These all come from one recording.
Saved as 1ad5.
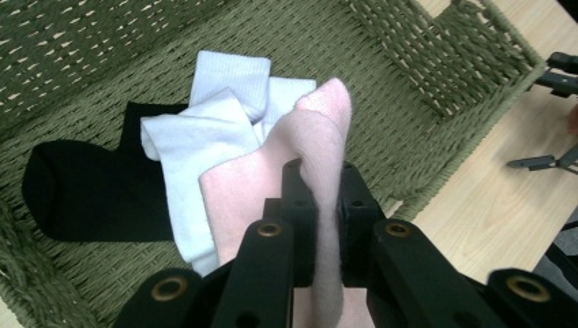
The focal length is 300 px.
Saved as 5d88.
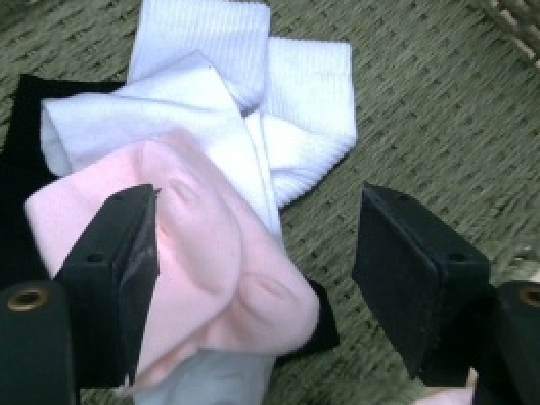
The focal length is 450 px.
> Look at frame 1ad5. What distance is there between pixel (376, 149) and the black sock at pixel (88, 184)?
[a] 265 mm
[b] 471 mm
a
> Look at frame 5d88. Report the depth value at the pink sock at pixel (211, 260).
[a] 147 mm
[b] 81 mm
a
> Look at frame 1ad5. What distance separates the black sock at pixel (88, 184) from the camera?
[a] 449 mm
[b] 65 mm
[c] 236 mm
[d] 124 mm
c
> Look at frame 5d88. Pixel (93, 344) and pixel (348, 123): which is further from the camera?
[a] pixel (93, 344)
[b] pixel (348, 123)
b
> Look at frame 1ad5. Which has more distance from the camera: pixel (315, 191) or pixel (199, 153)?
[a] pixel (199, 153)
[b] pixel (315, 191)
a
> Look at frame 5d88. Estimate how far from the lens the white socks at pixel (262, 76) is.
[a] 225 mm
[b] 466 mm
a
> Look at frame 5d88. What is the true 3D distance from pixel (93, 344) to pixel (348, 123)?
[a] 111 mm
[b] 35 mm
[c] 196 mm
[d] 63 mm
c
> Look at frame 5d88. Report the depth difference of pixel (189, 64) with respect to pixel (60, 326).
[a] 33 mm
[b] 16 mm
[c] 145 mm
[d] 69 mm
c
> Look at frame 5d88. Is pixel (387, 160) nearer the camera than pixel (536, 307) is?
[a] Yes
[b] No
b
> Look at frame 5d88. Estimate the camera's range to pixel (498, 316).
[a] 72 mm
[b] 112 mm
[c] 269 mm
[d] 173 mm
a
